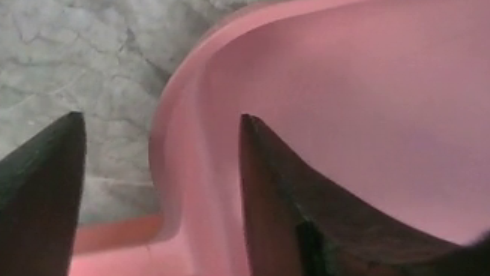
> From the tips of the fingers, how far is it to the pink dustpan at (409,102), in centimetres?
The gap is 6.9 cm.
